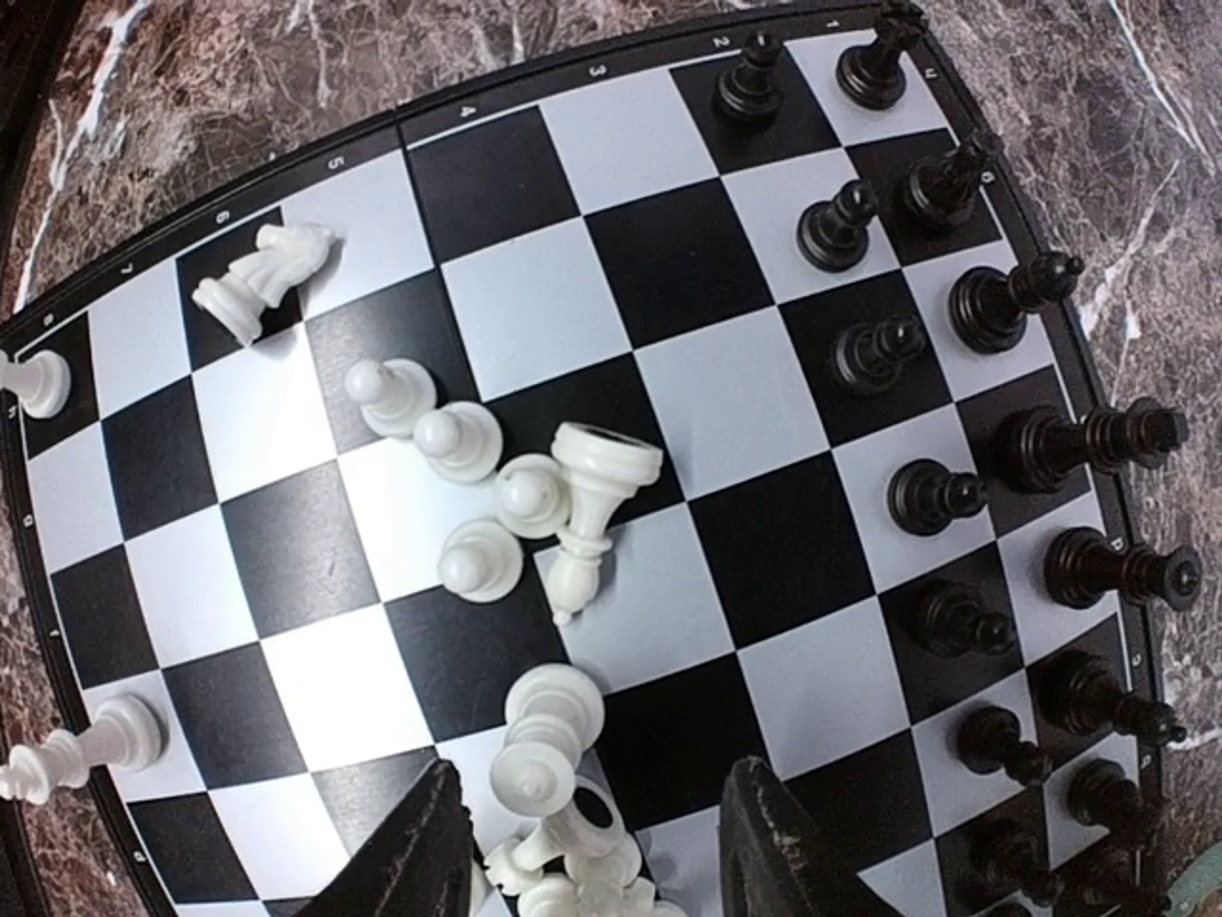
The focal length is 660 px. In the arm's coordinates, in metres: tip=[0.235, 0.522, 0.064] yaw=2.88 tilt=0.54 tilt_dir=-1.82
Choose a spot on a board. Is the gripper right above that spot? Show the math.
Board: at (566, 239)
Going straight down, the gripper lands at: (596, 742)
Error right in the image ≈ -0.006 m
Error up in the image ≈ 0.101 m
Image right, in the arm's axes = (cos(yaw), sin(yaw)) = (cos(2.88), sin(2.88)) = (-0.966, 0.259)
Image up, in the arm's axes = (-sin(yaw), cos(yaw)) = (-0.259, -0.966)
Move = error right × image right + error up × image up = -0.006 × (-0.966, 0.259) + 0.101 × (-0.259, -0.966) = (-0.020, -0.099) m
Target = tip + move = (0.235, 0.522) + (-0.020, -0.099) = (0.215, 0.423) m
Distance to move = √((-0.020)² + (-0.099)²) = 0.101 m
Lined up (within 0.02 m)? 0.101 ≥ 0.02, so no
